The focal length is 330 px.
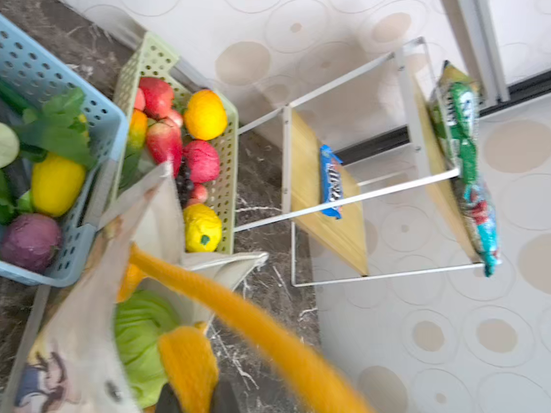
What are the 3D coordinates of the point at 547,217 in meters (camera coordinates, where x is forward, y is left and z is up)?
(0.754, -0.484, -0.021)

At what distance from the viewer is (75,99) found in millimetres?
328

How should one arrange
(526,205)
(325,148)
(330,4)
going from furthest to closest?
1. (526,205)
2. (325,148)
3. (330,4)

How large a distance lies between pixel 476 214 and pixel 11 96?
0.63m

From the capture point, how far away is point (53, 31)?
0.40 metres

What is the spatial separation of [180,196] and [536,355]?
68.8 cm

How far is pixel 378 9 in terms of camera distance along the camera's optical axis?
1.916 ft

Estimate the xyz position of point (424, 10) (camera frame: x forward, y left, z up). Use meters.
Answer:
(0.603, -0.223, 0.290)

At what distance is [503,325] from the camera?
2.444 ft

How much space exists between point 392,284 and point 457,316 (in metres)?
0.13

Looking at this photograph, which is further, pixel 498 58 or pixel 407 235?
pixel 407 235

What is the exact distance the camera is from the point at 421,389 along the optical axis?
2.565 ft

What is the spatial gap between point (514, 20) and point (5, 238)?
80.5cm

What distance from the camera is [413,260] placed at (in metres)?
0.85

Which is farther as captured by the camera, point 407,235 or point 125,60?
point 407,235

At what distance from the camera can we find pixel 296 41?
2.015ft

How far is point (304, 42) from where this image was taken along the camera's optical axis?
62.0 cm
